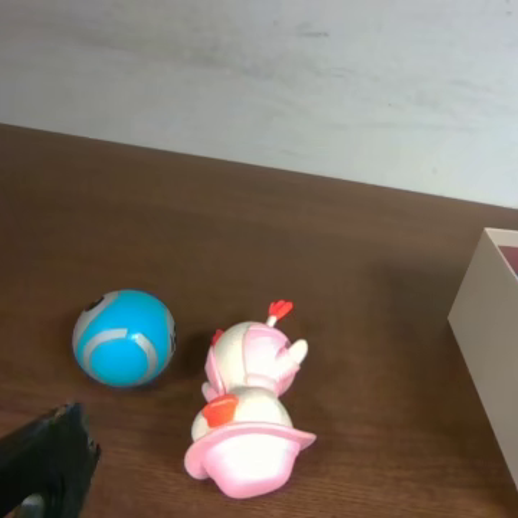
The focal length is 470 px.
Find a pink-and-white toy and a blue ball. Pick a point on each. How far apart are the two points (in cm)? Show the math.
Pink-and-white toy: at (248, 445), depth ≈ 22.7 cm
Blue ball: at (125, 324), depth ≈ 26.5 cm
Gap across the image ≈ 9.3 cm
Depth gap = 26.5 - 22.7 = 3.8 cm
Straight-line distance = √(gap across the image² + depth gap²) = √(9.3² + 3.8²) = 10.0 cm
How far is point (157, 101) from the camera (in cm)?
58.5
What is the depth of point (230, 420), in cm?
23.2
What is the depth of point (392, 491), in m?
0.266
